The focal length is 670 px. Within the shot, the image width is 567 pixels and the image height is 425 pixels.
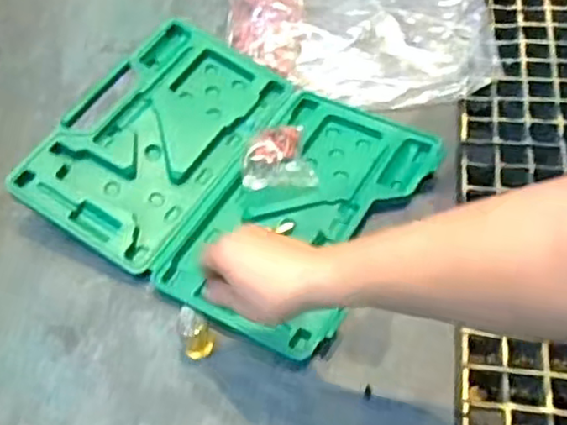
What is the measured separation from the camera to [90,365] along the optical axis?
0.681m

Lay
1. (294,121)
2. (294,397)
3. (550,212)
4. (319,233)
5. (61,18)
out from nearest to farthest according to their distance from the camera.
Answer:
(550,212)
(294,397)
(319,233)
(294,121)
(61,18)

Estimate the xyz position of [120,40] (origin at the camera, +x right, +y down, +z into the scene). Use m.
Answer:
(-0.254, -0.267, 1.044)

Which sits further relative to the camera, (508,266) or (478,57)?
(478,57)

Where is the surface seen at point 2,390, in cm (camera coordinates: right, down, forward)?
(-28.8, 18.2, 66.8)

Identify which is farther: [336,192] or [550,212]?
[336,192]

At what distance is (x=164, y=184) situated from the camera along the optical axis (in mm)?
791

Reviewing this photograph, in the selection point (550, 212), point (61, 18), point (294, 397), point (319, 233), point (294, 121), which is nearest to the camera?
point (550, 212)

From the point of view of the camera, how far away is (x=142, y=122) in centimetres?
81.7

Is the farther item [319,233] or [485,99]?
[485,99]

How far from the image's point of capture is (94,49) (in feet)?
3.344

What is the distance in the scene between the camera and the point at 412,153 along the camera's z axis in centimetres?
80.9

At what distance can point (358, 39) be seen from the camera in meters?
0.916

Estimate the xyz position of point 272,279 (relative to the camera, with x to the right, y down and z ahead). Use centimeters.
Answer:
(-0.8, 5.0, 50.0)

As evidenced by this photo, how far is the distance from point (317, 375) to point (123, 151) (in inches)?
13.84

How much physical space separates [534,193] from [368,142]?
1.480 feet

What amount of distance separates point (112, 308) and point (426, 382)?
0.337 m

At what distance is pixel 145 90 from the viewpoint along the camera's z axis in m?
0.838

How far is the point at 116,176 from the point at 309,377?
327 mm

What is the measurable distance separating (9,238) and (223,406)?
35.1cm

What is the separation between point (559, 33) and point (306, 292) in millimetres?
675

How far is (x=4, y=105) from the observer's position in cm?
94.4

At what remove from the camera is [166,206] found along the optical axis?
2.565 ft
